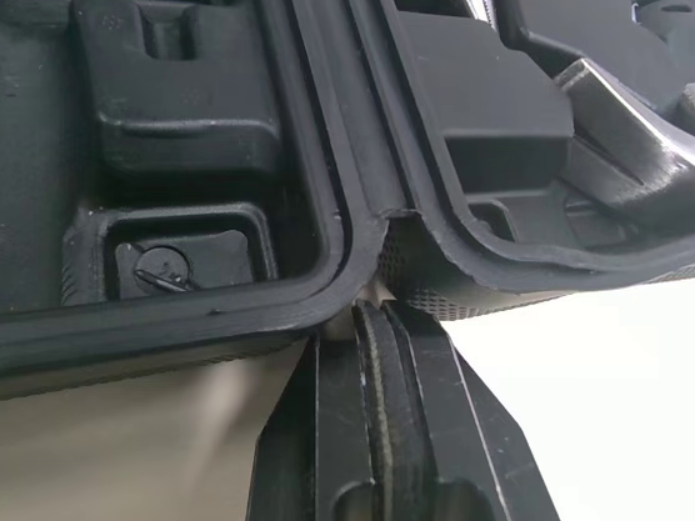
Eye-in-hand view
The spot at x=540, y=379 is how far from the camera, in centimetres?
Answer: 11.5
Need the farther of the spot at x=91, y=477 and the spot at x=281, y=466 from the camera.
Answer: spot at x=91, y=477
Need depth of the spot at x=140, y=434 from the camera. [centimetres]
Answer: 8.5
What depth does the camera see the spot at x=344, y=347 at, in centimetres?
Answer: 7.4
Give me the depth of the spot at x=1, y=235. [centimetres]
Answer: 7.5
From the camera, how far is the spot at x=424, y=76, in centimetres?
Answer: 9.4
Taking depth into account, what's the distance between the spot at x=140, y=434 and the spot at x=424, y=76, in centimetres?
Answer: 8.3
